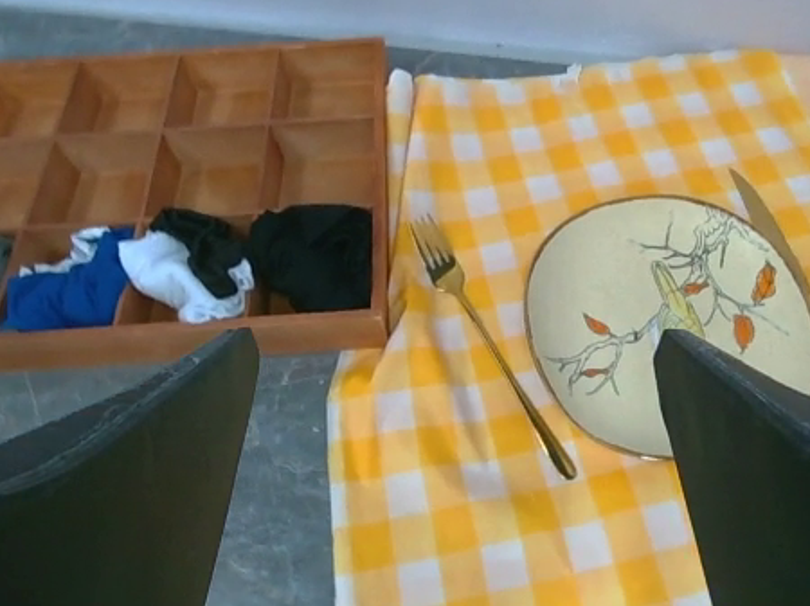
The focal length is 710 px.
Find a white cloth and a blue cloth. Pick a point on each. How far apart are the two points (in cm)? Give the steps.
White cloth: at (153, 259), depth ~ 47.3 cm
Blue cloth: at (78, 297), depth ~ 46.3 cm
Offset across the image ~ 5.3 cm
Depth offset = 47.3 - 46.3 = 1.0 cm
Distance = sqrt(offset across the image**2 + depth offset**2) = sqrt(5.3**2 + 1.0**2) = 5.4 cm
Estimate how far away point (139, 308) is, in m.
0.476
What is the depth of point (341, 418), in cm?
45.6
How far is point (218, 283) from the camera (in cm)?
45.4
